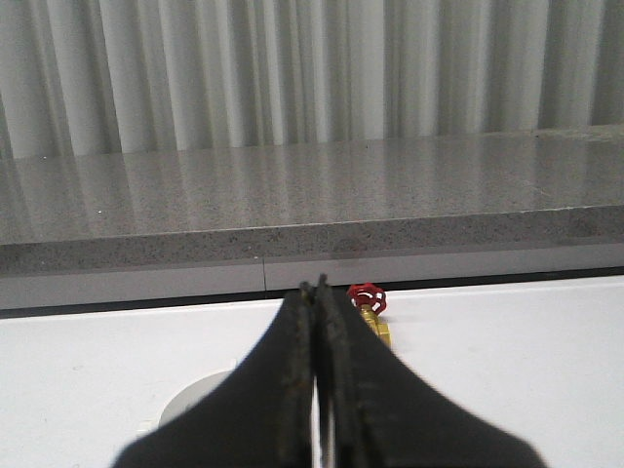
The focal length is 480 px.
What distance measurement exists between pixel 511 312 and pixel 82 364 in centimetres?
46.4

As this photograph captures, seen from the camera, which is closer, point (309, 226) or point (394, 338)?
point (394, 338)

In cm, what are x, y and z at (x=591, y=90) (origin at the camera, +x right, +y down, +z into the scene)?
(66.1, -29.0, 114.5)

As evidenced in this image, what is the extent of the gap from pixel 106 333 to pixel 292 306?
506mm

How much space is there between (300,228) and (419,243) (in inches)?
5.71

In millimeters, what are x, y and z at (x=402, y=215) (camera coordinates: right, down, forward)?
(109, 4, 581)

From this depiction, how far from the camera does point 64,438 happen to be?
15.53 inches

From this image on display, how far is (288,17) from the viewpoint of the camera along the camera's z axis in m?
1.085

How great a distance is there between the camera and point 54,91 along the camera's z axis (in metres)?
1.138

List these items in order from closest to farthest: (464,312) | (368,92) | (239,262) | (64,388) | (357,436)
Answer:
(357,436)
(64,388)
(464,312)
(239,262)
(368,92)

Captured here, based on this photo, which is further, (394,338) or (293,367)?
(394,338)

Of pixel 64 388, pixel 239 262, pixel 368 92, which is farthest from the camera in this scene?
pixel 368 92

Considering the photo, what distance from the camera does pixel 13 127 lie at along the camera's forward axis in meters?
1.122

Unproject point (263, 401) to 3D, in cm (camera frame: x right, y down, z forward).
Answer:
(-0.7, 2.8, 7.1)

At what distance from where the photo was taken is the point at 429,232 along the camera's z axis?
575 millimetres

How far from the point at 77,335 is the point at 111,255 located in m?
0.097

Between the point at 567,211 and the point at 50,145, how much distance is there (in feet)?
3.699

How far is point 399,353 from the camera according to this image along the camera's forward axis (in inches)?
18.82

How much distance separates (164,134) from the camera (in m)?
1.172

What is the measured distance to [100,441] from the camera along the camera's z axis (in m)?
0.388

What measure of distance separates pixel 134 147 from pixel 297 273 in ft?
2.403

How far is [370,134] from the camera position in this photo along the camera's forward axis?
1.150 metres
